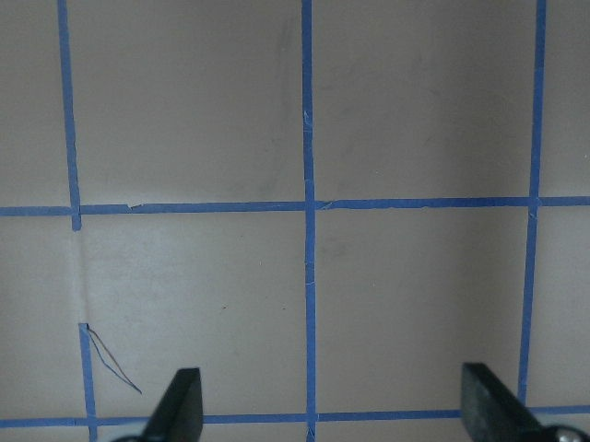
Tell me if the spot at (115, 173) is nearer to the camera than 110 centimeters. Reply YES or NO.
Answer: YES.
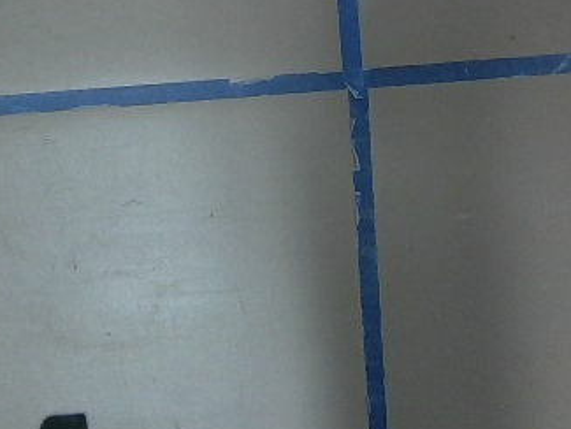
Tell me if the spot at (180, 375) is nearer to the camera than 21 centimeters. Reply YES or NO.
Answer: NO.
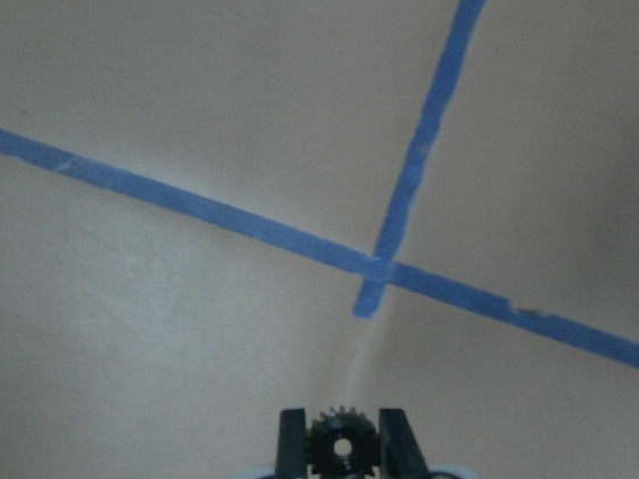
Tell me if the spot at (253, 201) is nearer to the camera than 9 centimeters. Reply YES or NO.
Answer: NO.
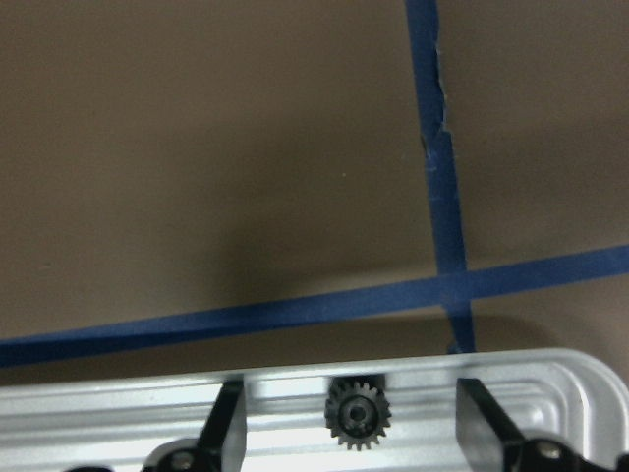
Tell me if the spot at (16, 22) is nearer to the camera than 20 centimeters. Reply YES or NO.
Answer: YES.
